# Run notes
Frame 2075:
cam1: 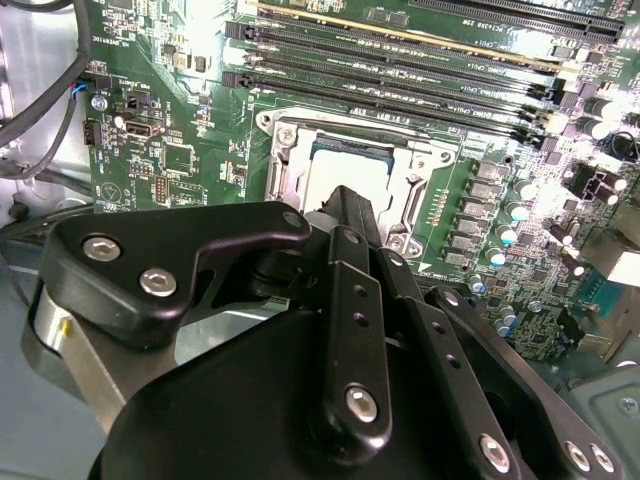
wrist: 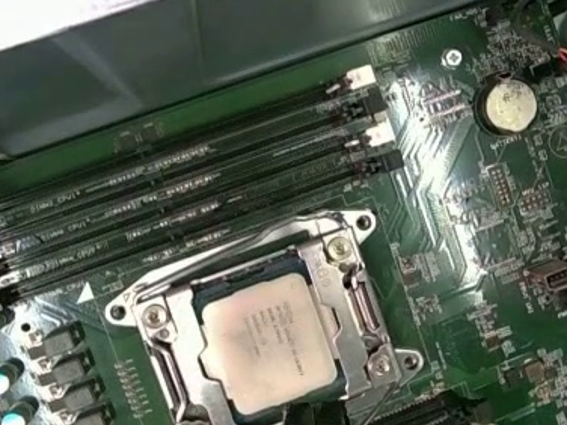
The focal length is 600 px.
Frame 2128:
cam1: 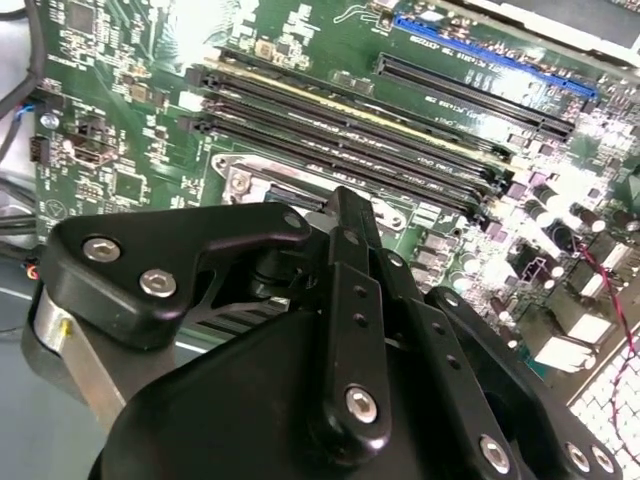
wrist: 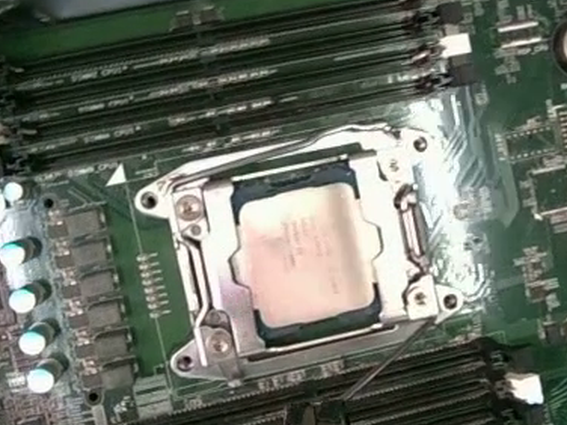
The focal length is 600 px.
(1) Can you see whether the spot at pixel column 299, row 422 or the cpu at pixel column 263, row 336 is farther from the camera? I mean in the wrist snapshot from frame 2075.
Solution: the cpu at pixel column 263, row 336
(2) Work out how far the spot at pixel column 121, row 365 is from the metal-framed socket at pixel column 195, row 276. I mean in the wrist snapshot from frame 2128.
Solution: 3.8 cm
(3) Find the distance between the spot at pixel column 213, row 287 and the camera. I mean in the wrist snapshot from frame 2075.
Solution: 21.5 cm
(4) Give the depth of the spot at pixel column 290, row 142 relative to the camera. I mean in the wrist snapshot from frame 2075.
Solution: 21.7 cm
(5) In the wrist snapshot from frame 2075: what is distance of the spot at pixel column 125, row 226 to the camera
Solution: 21.2 cm
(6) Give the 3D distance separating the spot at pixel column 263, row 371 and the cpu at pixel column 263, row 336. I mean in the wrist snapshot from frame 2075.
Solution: 1.3 cm
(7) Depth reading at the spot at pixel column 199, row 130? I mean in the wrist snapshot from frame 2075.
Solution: 21.3 cm
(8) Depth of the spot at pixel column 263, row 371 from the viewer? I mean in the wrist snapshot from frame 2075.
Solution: 21.6 cm
